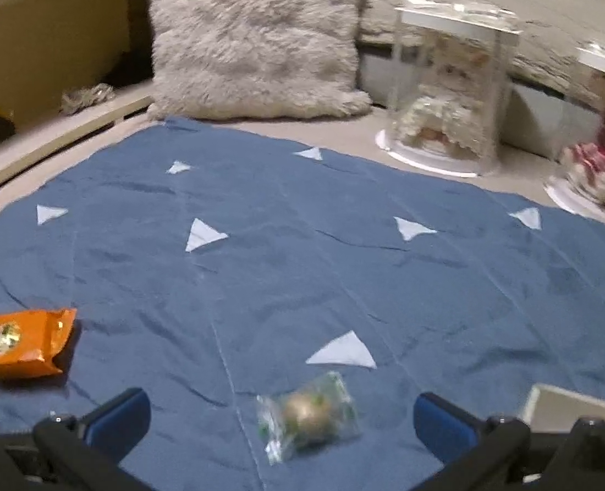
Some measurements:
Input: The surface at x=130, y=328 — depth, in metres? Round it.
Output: about 0.26 metres
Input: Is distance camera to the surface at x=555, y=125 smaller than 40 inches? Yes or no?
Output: yes
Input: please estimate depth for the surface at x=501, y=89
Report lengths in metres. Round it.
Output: about 0.48 metres
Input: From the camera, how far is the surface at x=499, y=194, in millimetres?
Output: about 425 millimetres
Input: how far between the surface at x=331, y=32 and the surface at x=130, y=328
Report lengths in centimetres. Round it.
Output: about 56 centimetres
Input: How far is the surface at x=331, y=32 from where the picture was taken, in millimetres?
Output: about 606 millimetres
